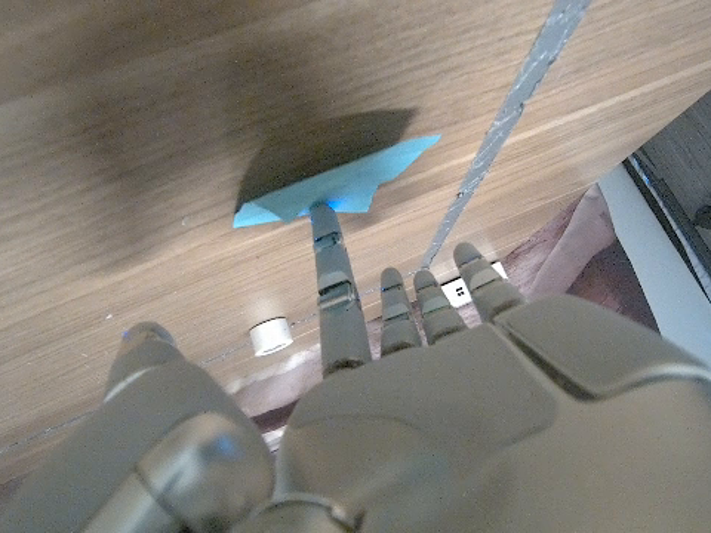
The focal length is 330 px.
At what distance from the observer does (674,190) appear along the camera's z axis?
4.377ft

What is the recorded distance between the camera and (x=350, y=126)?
0.131 meters

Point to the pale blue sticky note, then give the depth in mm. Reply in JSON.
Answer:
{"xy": [332, 187], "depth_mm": 159}

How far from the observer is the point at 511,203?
12.49 inches

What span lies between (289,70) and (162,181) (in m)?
0.059

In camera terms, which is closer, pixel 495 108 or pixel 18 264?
pixel 18 264

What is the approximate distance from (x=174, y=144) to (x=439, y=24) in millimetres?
91

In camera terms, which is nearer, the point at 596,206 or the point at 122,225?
the point at 122,225

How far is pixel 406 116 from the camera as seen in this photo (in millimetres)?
138

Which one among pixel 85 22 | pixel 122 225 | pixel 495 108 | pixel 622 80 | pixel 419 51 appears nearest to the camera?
pixel 85 22

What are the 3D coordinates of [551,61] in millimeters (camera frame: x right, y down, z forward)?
(85, -82, 141)

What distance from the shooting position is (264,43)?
0.090 m

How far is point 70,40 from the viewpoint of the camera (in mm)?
75

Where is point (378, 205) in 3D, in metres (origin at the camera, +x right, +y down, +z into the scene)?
(0.014, -0.034, 0.202)

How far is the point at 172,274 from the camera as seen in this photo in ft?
0.598

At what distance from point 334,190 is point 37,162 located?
10.2cm

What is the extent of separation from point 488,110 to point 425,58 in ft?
0.188

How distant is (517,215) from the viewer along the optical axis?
365mm
